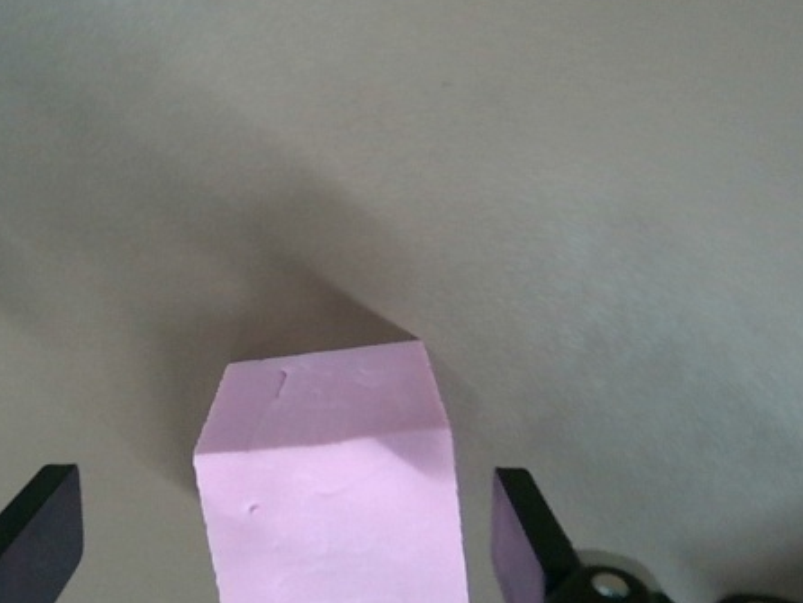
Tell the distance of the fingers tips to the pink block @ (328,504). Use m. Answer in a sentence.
The pink block @ (328,504) is located 0.010m from the end effector's fingertips.
